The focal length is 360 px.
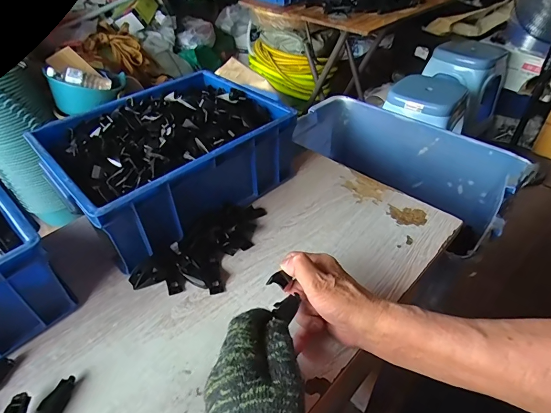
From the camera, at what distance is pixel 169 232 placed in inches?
19.74

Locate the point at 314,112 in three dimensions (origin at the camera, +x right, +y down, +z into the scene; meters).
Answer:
(0.103, -0.247, 0.936)

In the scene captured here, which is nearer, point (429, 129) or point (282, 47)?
point (429, 129)

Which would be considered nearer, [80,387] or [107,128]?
[80,387]

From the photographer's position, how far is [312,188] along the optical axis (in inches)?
24.71

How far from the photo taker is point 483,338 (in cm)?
32.3

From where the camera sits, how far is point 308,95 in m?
1.989

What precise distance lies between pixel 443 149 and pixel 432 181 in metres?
0.097

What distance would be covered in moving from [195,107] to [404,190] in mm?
651

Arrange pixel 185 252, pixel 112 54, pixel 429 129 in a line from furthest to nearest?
pixel 112 54 → pixel 429 129 → pixel 185 252

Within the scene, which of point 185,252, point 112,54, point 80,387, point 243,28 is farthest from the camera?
point 243,28

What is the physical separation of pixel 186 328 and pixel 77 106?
1.263 meters

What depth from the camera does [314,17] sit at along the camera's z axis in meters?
1.406

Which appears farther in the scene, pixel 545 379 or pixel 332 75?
pixel 332 75

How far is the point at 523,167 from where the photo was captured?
753 millimetres

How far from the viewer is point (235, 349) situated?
316 millimetres

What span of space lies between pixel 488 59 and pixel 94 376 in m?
2.039

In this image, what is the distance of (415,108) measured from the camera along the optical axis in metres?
1.465

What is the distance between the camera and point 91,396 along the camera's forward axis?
379mm

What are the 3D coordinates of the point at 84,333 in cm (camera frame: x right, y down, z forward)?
(-23.3, 15.5, 43.3)

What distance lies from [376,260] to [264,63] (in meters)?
1.768

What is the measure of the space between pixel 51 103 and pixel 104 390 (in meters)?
1.384

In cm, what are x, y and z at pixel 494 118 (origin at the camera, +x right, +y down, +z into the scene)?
(126.2, -50.4, 204.5)
